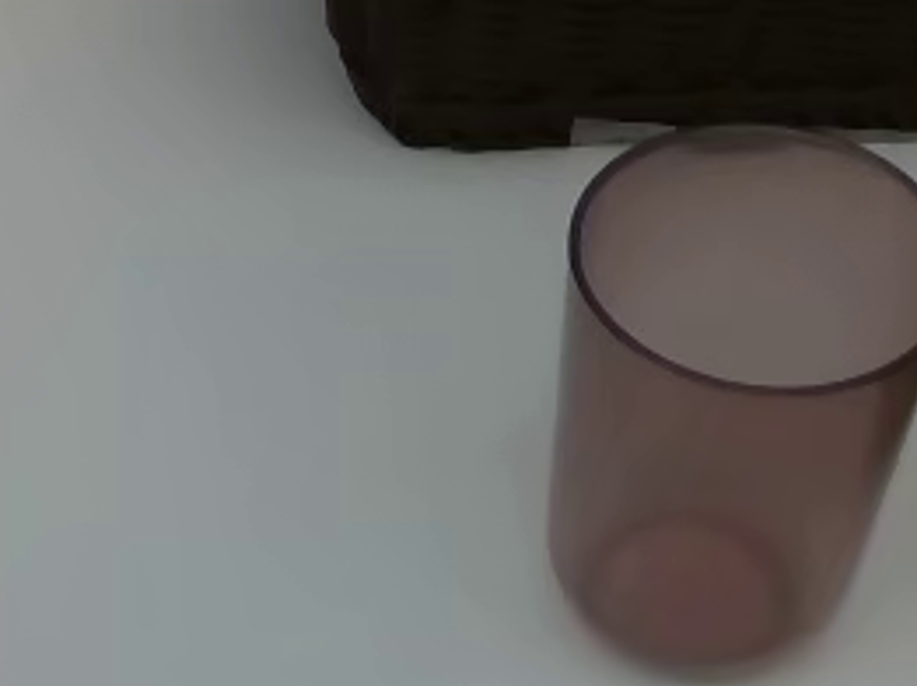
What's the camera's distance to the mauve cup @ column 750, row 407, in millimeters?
Approx. 358 millimeters
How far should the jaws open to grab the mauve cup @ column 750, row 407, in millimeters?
Approx. 64 millimeters
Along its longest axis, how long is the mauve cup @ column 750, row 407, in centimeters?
Approx. 10.8 centimeters
